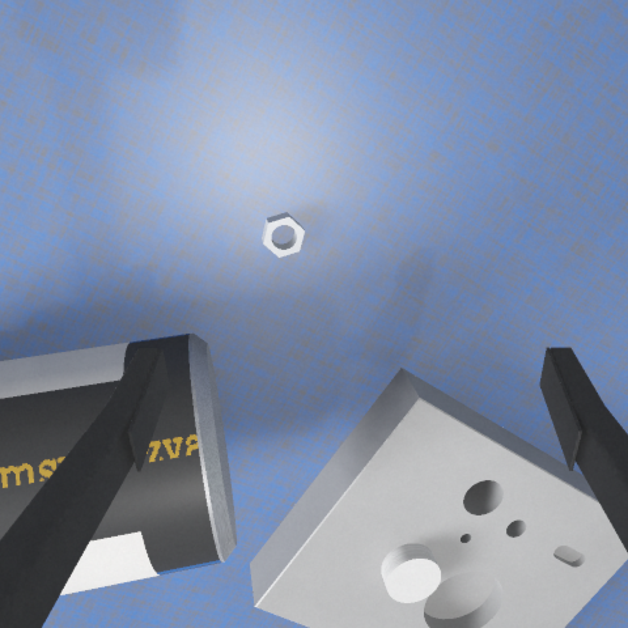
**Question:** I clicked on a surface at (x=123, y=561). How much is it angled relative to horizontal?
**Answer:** 17 deg

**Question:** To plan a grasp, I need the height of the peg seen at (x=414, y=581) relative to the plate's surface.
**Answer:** 0.009 m

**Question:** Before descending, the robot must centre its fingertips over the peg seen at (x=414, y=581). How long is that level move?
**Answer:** 0.132 m

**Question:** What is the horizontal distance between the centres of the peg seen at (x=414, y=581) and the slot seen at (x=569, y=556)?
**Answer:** 0.074 m

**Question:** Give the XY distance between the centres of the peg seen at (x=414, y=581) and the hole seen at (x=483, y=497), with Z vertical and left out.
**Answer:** 0.042 m

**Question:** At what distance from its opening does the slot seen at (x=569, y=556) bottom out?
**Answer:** 0.003 m

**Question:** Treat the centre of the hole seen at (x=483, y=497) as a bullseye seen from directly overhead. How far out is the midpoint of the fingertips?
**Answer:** 0.118 m

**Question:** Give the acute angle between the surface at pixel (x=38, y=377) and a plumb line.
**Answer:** 9 deg

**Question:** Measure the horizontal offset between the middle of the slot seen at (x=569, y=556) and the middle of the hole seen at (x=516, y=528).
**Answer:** 0.033 m

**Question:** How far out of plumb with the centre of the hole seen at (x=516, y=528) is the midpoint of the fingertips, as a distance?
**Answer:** 0.143 m

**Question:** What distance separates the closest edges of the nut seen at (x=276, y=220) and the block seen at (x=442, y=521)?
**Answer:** 0.067 m

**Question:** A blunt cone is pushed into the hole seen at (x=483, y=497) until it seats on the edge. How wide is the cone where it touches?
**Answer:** 0.017 m

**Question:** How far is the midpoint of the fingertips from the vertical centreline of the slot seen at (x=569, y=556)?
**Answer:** 0.175 m

